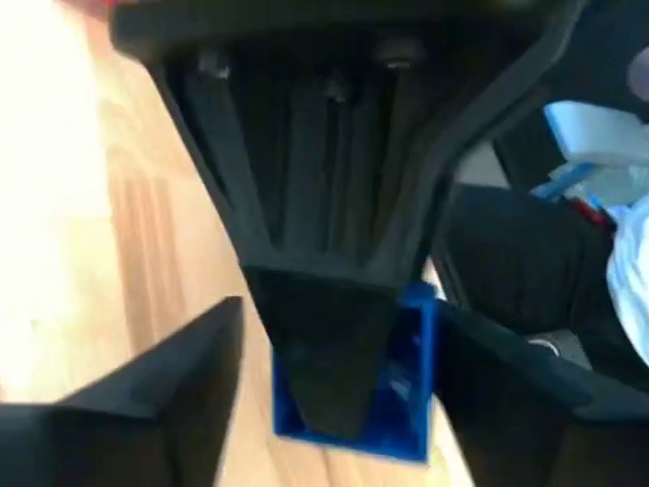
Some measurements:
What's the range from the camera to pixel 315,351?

Around 8 centimetres

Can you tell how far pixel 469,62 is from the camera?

Around 5 centimetres

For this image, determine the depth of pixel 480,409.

Around 8 centimetres

